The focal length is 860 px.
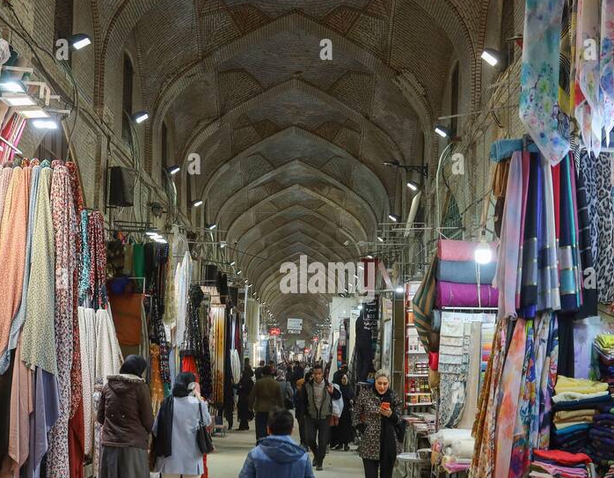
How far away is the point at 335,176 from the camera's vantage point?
25.6 meters

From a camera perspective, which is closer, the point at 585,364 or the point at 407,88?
the point at 585,364

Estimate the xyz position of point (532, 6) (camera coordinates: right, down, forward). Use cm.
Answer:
(103, -105, 402)

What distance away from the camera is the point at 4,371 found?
5.76 m

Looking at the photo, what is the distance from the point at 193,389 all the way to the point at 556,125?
14.2 ft

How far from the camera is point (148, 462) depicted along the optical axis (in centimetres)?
688

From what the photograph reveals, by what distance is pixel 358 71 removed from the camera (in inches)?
730

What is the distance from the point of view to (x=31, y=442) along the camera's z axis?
5.86 m

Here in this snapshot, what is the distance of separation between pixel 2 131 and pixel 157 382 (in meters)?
3.73

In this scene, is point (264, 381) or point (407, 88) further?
point (407, 88)

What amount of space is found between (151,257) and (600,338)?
660cm

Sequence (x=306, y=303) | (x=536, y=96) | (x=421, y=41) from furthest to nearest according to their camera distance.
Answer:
(x=306, y=303) > (x=421, y=41) > (x=536, y=96)

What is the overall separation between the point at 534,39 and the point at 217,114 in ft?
54.5

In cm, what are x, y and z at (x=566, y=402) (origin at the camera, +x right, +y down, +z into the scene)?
(126, 79, 410)

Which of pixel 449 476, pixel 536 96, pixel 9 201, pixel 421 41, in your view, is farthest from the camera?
pixel 421 41

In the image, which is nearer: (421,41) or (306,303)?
(421,41)

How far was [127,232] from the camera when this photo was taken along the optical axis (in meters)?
12.6

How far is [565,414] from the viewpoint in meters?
4.10

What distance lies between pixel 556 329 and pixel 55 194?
370 cm

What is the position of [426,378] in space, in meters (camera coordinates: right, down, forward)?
(1.62, 1.90, 11.57)

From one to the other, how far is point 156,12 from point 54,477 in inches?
411

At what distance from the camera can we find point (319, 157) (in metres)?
24.8

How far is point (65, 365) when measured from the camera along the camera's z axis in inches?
245
